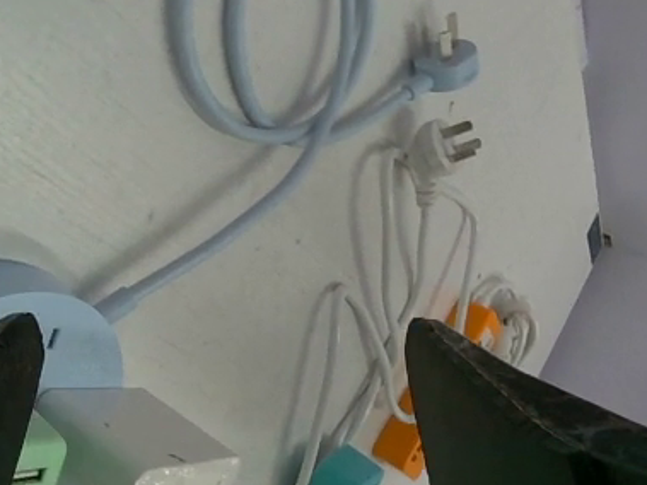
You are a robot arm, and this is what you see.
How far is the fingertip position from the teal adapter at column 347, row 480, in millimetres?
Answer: 325 mm
